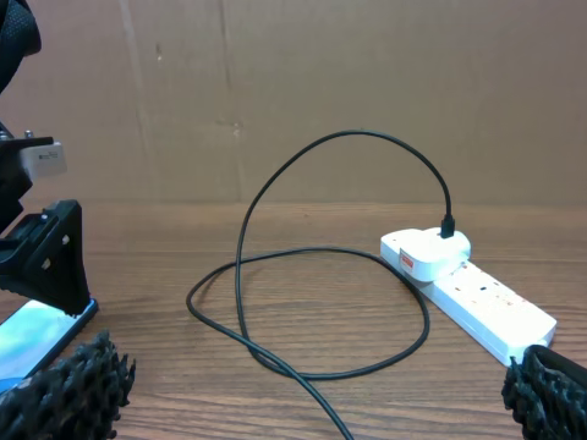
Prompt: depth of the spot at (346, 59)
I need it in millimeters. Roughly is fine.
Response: 542 millimeters

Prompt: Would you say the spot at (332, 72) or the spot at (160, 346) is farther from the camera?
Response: the spot at (332, 72)

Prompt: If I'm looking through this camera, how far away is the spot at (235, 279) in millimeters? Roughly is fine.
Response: 456 millimeters

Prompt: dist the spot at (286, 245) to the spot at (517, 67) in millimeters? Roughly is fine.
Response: 393 millimeters

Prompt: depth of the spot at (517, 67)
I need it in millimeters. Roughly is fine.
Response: 510 millimeters

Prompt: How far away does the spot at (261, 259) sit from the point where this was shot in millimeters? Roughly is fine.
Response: 488 millimeters

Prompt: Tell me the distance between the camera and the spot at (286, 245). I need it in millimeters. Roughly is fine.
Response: 518 millimeters

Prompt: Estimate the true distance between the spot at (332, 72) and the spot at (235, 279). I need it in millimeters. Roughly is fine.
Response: 314 millimeters

